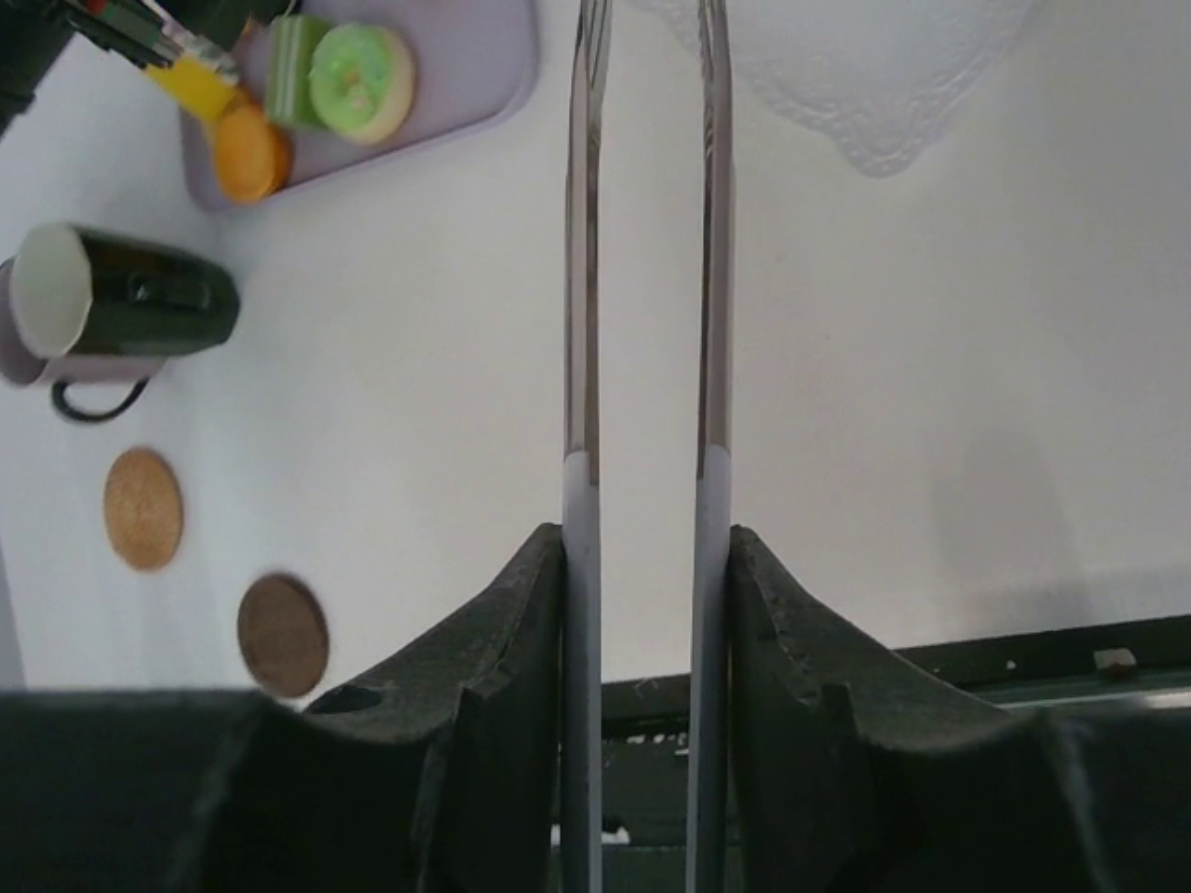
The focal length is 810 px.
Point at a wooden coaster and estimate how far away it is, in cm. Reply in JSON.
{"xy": [144, 510], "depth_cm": 63.4}
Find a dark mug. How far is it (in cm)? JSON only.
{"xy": [121, 302], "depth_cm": 49.0}
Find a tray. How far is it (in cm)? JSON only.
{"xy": [468, 36], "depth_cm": 46.8}
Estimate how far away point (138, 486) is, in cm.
63.5
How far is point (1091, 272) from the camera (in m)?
0.337
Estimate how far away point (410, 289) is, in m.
0.503
